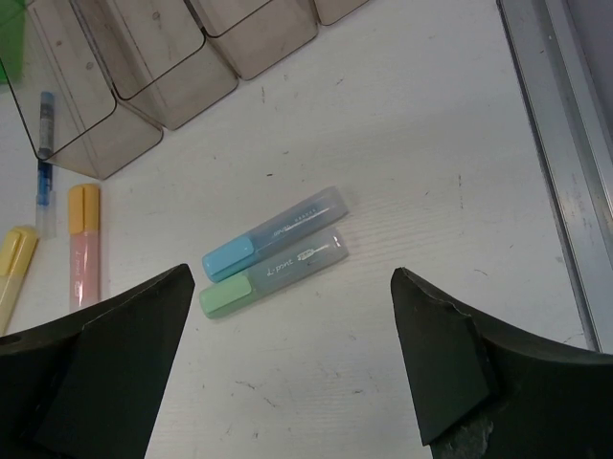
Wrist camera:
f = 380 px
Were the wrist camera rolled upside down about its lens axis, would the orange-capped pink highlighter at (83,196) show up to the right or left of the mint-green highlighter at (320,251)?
Right.
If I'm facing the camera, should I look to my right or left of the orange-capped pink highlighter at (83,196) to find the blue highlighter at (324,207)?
Left.
